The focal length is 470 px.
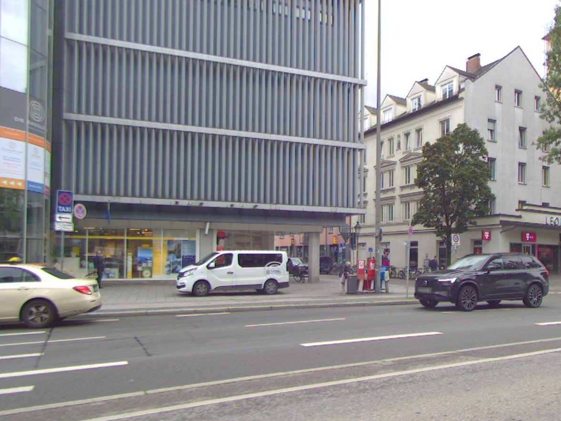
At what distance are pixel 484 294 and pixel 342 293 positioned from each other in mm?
7117

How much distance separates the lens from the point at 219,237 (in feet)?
95.2

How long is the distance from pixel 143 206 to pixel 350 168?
484 inches

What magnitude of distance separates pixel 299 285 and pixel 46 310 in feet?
48.1

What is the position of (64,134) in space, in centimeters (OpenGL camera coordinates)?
(-1094, 369, -2585)

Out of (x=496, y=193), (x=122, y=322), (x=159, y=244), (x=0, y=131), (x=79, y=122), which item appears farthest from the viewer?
(x=496, y=193)

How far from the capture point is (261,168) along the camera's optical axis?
2846 centimetres

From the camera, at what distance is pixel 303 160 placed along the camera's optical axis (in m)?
28.6

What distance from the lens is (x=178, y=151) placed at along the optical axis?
27294mm

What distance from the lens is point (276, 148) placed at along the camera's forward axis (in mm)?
28946

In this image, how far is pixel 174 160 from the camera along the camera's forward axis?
89.6ft

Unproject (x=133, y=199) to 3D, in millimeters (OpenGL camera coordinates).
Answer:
(-7669, 517, -25913)

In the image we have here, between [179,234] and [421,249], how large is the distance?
75.6 feet

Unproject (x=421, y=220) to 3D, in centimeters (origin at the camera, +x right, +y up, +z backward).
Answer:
(1313, -89, -4221)

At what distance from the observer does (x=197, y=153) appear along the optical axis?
27.8 m

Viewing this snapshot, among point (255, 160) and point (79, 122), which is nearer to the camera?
point (79, 122)

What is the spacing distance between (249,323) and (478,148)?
2890 cm

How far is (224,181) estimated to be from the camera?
28.0 meters

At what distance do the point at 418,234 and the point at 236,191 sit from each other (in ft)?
69.8

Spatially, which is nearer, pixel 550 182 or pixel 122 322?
pixel 122 322

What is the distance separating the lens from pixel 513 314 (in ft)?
37.3

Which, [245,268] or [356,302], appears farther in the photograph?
[245,268]

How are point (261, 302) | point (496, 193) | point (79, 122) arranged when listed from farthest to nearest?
point (496, 193), point (79, 122), point (261, 302)
